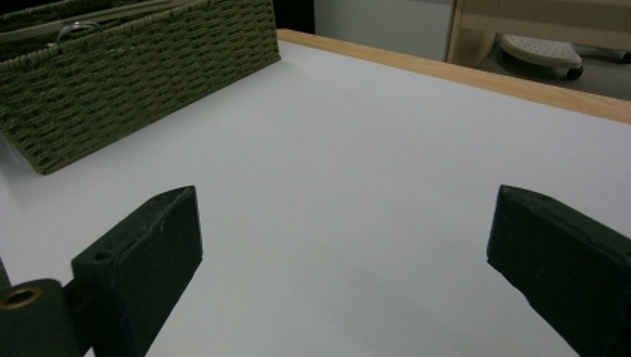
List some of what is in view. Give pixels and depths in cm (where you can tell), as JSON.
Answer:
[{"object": "basket", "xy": [140, 73], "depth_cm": 39.6}, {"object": "hook", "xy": [73, 29]}]

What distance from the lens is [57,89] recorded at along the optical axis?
1.127 feet

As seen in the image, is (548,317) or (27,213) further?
(27,213)

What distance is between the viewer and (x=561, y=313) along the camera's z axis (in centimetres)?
7.4

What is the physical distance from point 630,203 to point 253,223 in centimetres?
30.6

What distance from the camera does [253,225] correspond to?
0.282m

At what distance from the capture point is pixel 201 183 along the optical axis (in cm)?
33.1

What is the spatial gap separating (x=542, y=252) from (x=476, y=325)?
0.152 m

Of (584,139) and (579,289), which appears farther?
(584,139)

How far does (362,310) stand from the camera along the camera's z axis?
216mm

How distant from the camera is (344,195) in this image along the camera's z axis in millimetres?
297

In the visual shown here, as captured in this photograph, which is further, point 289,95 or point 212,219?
point 289,95

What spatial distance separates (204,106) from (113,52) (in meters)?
0.121

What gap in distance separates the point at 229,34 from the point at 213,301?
1.229 feet

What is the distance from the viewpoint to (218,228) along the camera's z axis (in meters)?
0.283

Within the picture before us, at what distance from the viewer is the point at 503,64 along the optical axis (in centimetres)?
172.3

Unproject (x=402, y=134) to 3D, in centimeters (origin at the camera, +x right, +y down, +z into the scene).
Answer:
(9.7, -4.8, 35.7)

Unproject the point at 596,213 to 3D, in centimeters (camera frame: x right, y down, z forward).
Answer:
(22.1, 2.8, 25.3)
